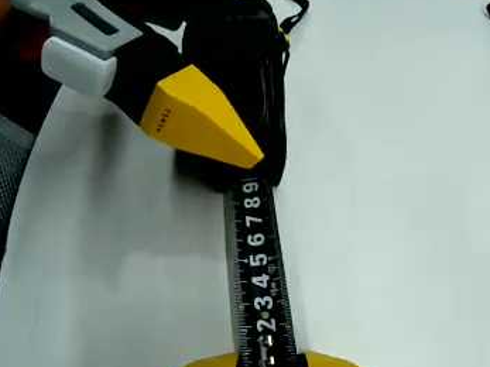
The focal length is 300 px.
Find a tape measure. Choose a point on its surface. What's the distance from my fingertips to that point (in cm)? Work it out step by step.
Where the fingertips would meet: at (279, 343), depth: about 12.5 cm
Tape measure: at (266, 343), depth: about 10.8 cm
Ahead = object depth - fingertip depth = 10.8 - 12.5 = -1.7 cm
Right of the fingertips: about -0.6 cm
Down from the fingertips: about -0.9 cm
Distance = sqrt(ahead^2 + right^2 + down^2) = sqrt((-1.7)^2 + (-0.6)^2 + (-0.9)^2) = 2.0 cm
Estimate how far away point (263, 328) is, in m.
0.110
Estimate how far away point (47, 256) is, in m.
0.159
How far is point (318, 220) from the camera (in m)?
0.159
